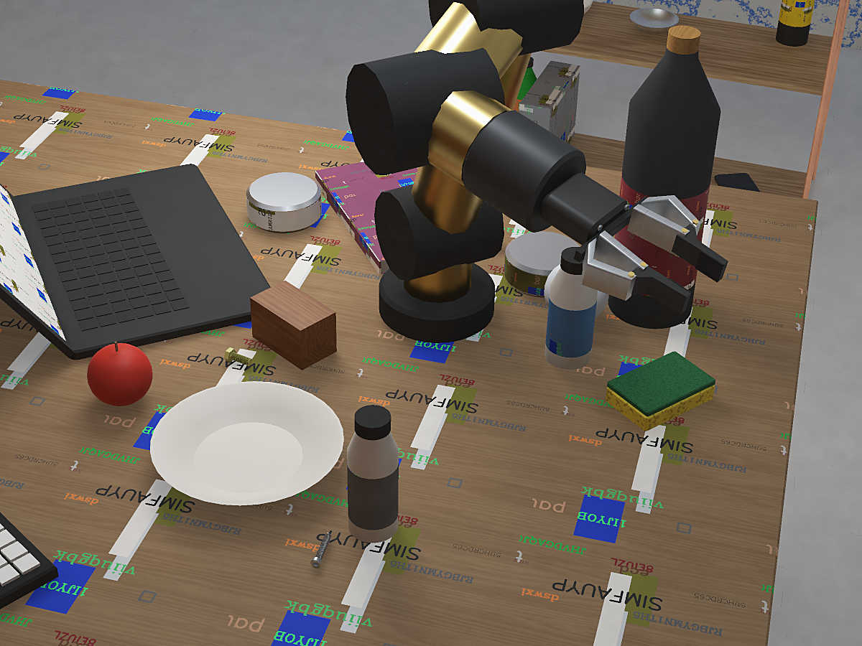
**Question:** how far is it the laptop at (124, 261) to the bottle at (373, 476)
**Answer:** Approximately 0.50m

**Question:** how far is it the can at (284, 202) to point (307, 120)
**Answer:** Approximately 1.57m

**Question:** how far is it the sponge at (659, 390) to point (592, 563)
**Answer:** Approximately 0.22m

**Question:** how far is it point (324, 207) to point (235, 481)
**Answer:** Approximately 0.49m

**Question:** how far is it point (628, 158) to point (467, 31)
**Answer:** Approximately 0.31m

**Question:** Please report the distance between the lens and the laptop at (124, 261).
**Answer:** Approximately 1.59m

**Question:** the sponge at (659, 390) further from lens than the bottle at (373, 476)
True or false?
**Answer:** True

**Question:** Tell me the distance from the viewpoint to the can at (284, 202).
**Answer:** Approximately 1.65m

